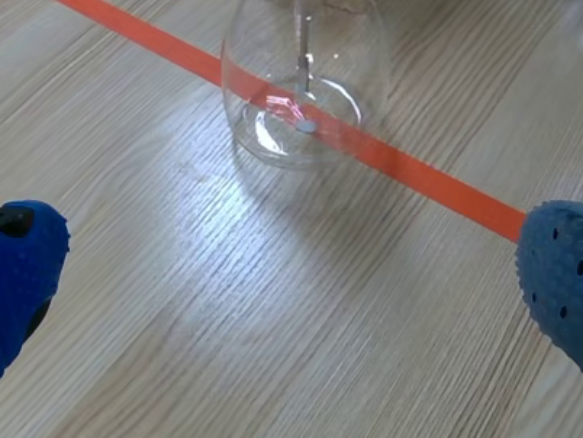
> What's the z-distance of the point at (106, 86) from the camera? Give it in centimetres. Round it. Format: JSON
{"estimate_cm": 38}
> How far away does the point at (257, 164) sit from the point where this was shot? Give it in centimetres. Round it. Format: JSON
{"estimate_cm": 34}
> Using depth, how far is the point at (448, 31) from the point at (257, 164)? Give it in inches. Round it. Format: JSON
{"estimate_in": 7}
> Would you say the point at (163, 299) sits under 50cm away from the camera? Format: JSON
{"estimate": true}
